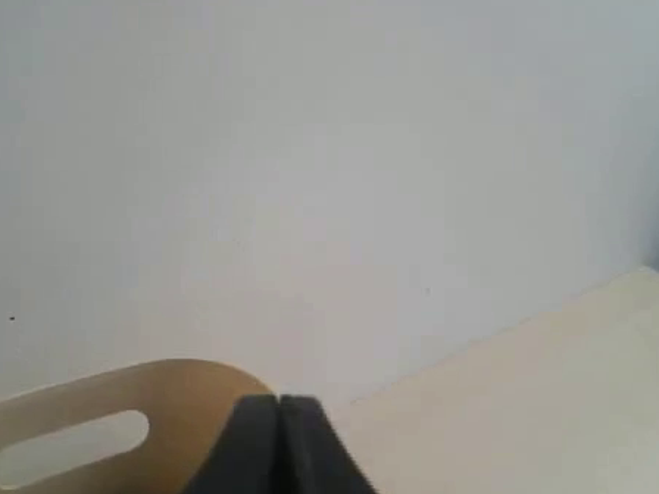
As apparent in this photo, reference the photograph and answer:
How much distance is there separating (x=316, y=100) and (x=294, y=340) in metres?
0.167

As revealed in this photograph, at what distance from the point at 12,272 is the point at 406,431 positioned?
12.62 inches

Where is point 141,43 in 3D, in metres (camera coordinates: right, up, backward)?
(-0.085, 0.093, -0.326)

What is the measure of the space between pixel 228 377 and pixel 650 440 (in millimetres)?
363

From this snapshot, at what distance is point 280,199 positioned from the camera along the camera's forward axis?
425mm

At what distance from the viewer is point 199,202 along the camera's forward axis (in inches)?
15.26

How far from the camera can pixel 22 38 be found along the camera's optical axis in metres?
0.292

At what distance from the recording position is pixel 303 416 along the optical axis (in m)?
0.106

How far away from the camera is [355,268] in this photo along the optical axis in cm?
49.6

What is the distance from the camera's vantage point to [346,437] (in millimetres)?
532

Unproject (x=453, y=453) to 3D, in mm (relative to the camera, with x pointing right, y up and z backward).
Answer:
(89, -149, -530)

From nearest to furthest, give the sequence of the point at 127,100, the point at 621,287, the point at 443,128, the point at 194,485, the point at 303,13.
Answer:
the point at 194,485 < the point at 127,100 < the point at 303,13 < the point at 443,128 < the point at 621,287

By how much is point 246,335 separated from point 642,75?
39.7cm

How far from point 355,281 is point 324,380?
0.081 metres

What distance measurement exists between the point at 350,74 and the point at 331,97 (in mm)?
17

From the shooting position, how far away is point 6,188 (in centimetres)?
31.6

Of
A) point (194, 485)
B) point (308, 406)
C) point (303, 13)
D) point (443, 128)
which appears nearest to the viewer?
point (194, 485)

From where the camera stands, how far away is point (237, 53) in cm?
36.1

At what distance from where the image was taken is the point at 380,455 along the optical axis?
520 mm

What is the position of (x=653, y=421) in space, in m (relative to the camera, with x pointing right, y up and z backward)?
(0.251, -0.136, -0.586)

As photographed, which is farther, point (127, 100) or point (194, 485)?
point (127, 100)

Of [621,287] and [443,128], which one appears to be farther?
[621,287]
